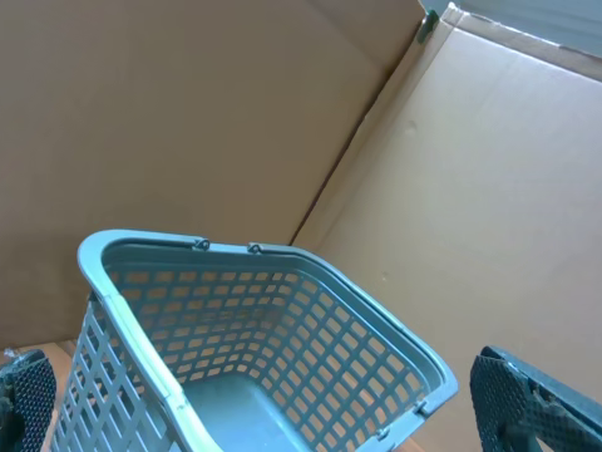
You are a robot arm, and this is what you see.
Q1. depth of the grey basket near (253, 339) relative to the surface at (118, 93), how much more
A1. The grey basket near (253, 339) is farther from the camera than the surface at (118, 93) by 19.7 centimetres.

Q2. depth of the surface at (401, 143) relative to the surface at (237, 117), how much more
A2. The surface at (401, 143) is farther from the camera than the surface at (237, 117) by 29.3 centimetres.

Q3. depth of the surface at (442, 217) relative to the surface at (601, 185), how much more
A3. The surface at (442, 217) is farther from the camera than the surface at (601, 185) by 13.4 centimetres.

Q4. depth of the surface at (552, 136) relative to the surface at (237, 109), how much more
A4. The surface at (552, 136) is farther from the camera than the surface at (237, 109) by 15.6 centimetres.

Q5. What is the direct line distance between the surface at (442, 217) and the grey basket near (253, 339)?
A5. Going straight from the surface at (442, 217) to the grey basket near (253, 339) covers 47.4 centimetres.

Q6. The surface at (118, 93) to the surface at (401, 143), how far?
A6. The distance of the surface at (118, 93) from the surface at (401, 143) is about 64.0 centimetres.

